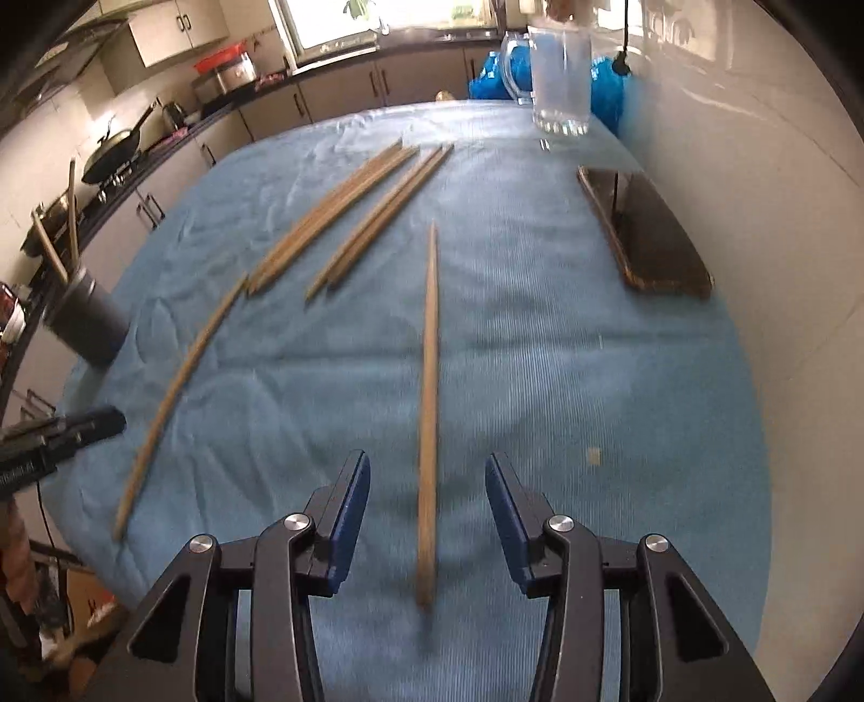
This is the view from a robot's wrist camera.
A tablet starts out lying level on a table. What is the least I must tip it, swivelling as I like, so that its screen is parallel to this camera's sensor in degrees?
34

